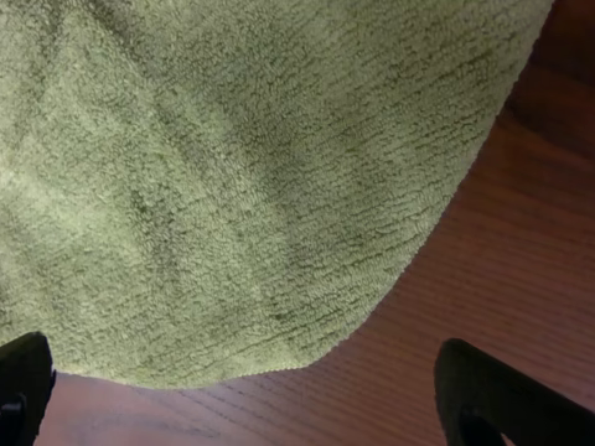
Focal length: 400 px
**Left of the end effector or right of it, where's the cloth at column 177, row 162?**
left

